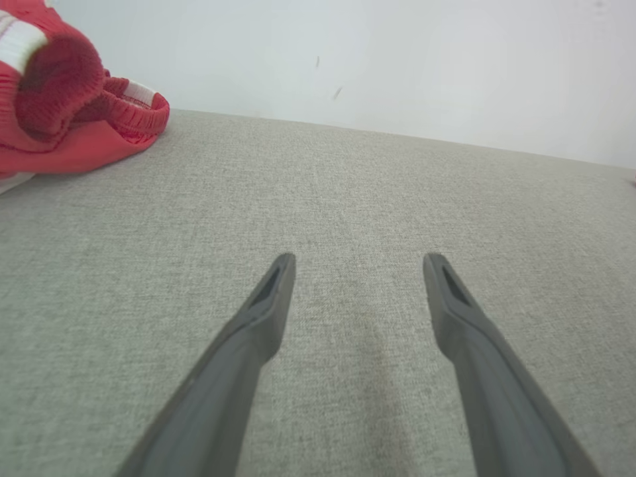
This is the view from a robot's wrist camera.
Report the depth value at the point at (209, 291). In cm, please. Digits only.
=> 14.4
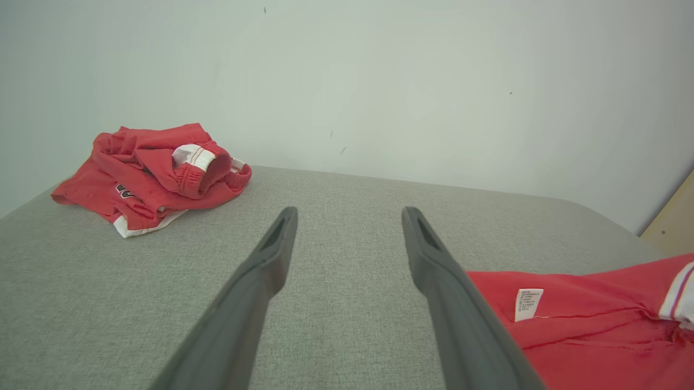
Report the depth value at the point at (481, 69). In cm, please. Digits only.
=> 55.9
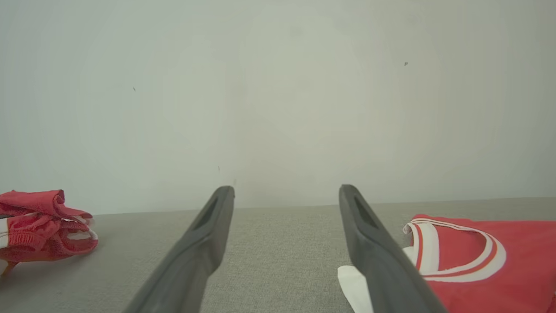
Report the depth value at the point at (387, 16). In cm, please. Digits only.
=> 44.2
